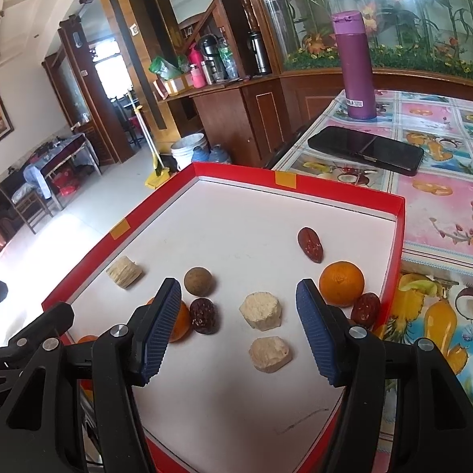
- width of the date in millimeters? A rough figure will do. Leave out the unit.
= 19
- Depth-wise, which is further back, the date or the red tray?
= red tray
